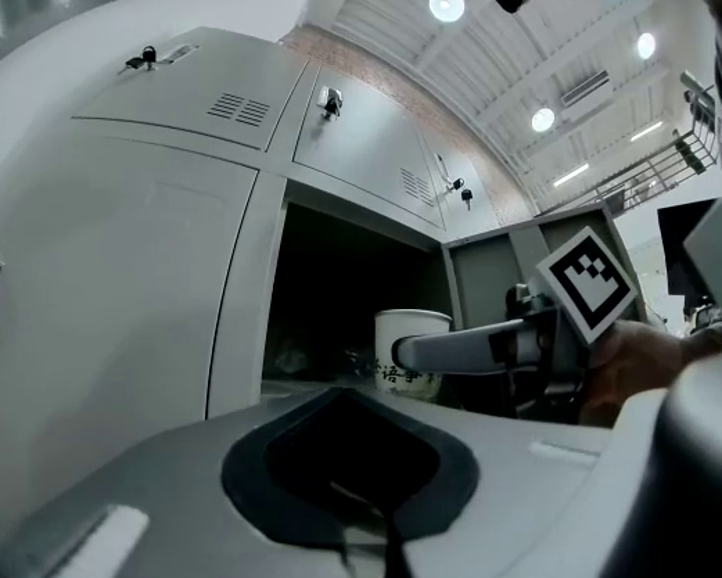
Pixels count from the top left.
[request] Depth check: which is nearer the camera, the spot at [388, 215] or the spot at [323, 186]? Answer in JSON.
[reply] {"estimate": "spot at [323, 186]"}
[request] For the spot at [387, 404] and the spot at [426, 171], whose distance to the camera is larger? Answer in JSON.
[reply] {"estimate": "spot at [426, 171]"}
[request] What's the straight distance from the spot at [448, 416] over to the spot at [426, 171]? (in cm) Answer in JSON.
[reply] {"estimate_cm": 43.0}
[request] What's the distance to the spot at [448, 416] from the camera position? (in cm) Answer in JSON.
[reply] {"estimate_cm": 7.3}
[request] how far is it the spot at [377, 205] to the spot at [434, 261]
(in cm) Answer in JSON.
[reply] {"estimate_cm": 13.1}
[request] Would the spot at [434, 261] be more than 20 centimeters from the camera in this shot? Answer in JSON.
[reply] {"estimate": true}
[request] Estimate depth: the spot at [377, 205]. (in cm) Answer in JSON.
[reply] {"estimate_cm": 25.7}
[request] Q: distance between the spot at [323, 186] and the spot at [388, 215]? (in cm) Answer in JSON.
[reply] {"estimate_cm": 9.3}
